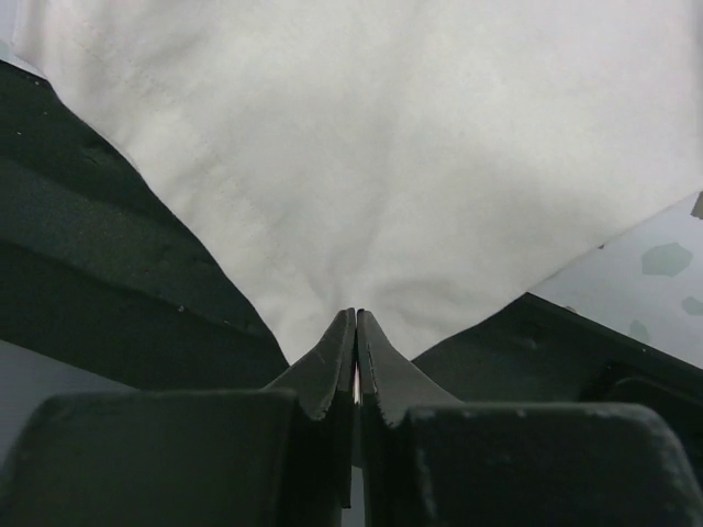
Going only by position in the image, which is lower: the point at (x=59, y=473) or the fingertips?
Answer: the point at (x=59, y=473)
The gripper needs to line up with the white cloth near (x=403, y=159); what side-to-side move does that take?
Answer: right by 1.7 cm
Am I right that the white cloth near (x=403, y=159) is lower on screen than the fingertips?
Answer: no
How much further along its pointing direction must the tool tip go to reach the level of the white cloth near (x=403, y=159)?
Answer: 4.8 cm
